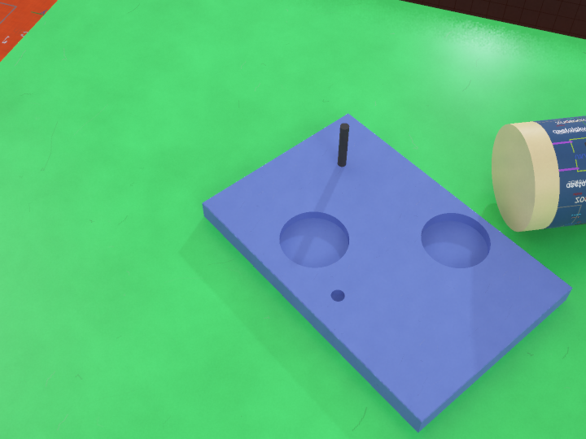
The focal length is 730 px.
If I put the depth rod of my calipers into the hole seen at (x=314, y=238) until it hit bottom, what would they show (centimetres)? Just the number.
0.7
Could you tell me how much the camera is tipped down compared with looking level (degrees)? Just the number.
52
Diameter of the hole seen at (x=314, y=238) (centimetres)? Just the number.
4.4
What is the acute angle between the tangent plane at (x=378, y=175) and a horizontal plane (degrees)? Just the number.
0
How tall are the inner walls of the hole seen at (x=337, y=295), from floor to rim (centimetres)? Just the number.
0.4
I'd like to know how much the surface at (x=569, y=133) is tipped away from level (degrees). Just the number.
3
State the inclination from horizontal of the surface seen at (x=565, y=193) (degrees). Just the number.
61
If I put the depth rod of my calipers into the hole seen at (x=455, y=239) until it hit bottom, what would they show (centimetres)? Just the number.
0.8
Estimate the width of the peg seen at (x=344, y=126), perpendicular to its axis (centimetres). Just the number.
0.6
